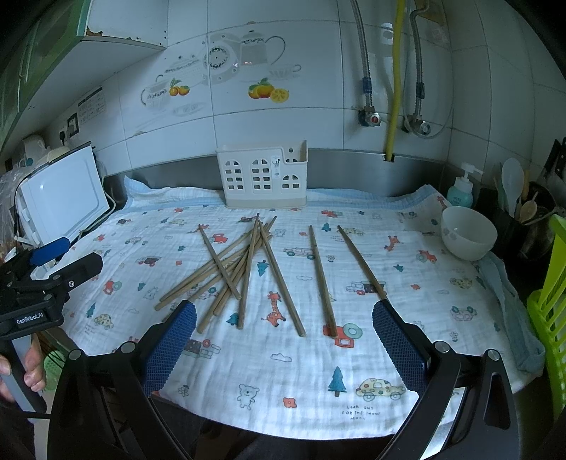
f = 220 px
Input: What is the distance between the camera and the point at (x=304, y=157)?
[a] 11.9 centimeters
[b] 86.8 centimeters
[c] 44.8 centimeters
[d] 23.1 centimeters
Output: c
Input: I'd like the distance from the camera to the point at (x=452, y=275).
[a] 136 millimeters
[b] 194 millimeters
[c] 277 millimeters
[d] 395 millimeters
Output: c
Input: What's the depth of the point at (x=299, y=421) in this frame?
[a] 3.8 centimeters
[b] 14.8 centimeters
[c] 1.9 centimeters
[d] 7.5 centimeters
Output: b
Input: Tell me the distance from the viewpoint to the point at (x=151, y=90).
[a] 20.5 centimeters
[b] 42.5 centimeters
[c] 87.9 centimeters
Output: b
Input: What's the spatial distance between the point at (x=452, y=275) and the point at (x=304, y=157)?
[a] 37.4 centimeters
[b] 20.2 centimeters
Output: a
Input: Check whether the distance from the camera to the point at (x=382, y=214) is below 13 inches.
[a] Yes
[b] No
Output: b
